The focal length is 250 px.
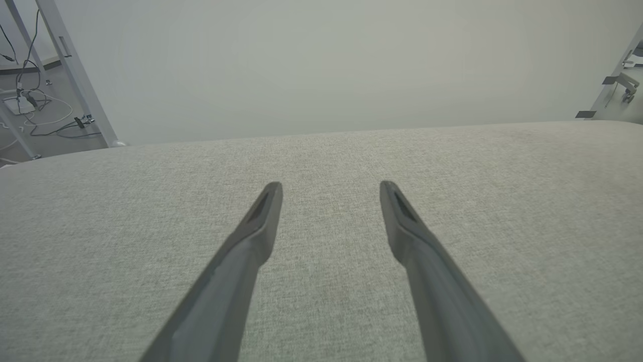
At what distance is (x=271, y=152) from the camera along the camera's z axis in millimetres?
270

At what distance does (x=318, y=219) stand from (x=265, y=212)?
101 millimetres

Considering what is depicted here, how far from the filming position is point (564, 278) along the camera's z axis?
0.143 metres

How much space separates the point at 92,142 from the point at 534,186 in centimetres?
150.0

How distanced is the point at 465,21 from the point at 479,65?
98 millimetres

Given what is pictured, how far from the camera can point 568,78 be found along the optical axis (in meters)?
0.547

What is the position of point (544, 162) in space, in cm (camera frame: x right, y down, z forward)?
(23.8, -0.9, 25.4)

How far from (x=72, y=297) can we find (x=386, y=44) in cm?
52.7

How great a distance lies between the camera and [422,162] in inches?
9.86

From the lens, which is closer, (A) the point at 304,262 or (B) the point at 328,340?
(B) the point at 328,340

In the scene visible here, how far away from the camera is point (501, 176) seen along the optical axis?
230 millimetres

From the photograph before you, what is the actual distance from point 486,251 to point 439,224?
33 millimetres

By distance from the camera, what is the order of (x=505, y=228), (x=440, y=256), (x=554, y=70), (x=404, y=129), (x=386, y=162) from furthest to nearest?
(x=554, y=70), (x=404, y=129), (x=386, y=162), (x=505, y=228), (x=440, y=256)

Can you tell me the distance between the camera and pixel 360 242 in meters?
0.165

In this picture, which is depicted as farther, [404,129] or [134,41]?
[134,41]

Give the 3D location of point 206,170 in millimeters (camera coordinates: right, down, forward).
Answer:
(-112, -1, 237)

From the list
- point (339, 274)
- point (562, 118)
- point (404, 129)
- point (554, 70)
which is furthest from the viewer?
point (562, 118)

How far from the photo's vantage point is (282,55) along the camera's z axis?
45.7 cm

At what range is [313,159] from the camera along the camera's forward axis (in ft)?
0.834

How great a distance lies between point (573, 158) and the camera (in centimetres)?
26.7

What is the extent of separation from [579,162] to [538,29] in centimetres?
38.2

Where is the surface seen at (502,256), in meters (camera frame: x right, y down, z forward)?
(0.118, 0.056, 0.156)

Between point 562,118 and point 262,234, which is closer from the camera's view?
point 262,234
